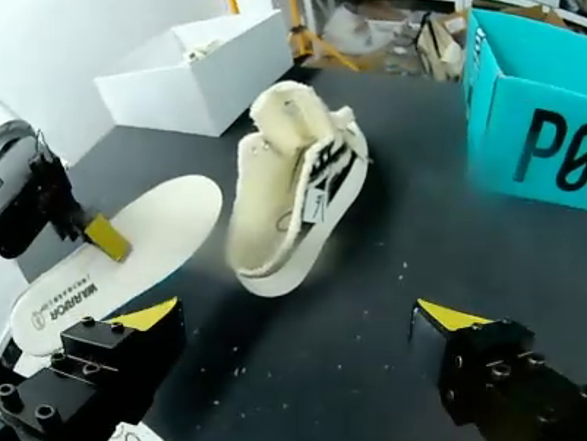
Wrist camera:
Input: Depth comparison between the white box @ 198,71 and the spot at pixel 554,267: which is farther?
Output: white box @ 198,71
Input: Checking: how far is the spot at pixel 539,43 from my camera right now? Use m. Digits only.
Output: 0.337
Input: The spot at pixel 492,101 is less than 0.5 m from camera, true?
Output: Yes.
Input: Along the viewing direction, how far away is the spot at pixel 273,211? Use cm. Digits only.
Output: 33.2
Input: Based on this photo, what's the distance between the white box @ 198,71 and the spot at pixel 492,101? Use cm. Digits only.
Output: 41.4
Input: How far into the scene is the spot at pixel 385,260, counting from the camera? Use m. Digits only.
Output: 0.309
